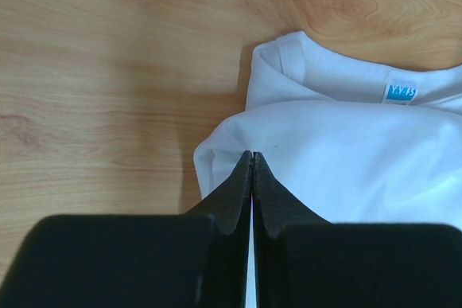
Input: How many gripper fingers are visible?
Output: Two gripper fingers are visible.
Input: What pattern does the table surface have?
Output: Wood grain
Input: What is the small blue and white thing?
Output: A clothing label
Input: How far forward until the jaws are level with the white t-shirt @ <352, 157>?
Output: about 2.0 cm
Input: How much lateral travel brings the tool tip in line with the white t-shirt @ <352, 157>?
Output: right: 5.9 cm
